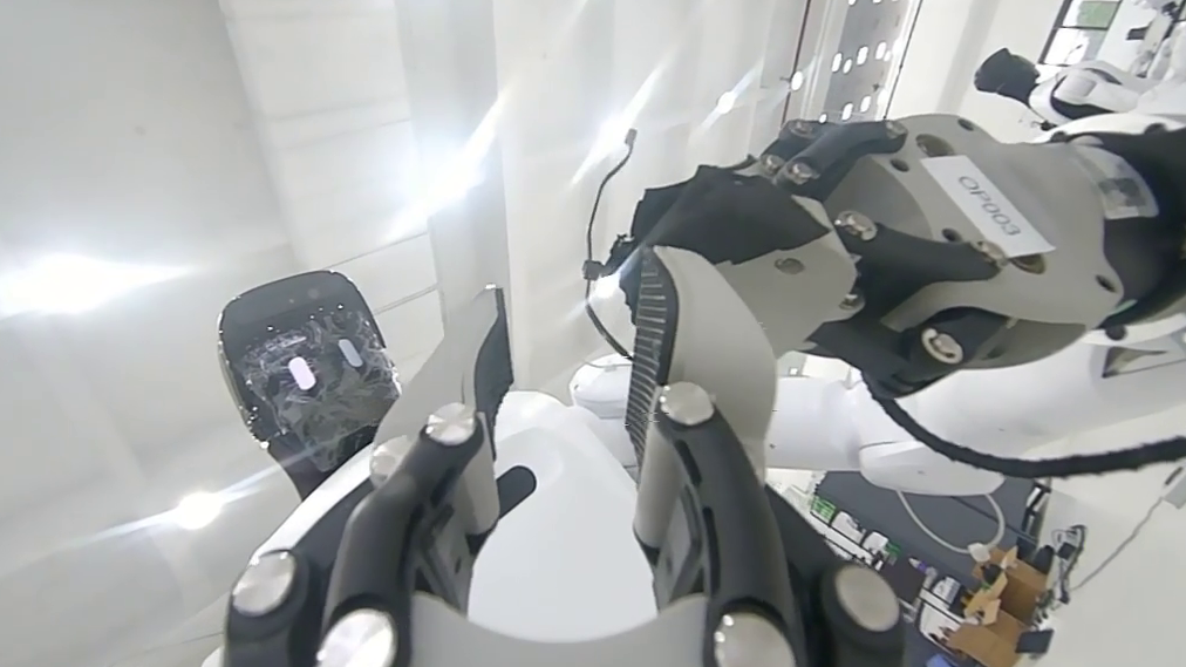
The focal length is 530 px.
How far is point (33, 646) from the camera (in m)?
3.987
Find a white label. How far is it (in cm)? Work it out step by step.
Location: (990, 210)
Endpoints: (937, 157), (1032, 255)
Size in pixels = √((1032 − 937)² + (255 − 157)²) = 136 px
Real size ≈ 3.4 cm
Depth = focal length × real size ÷ size in pixels = 530 × 3.4 ÷ 136 = 13.2 cm
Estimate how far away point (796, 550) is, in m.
0.071
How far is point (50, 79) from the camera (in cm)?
365.3
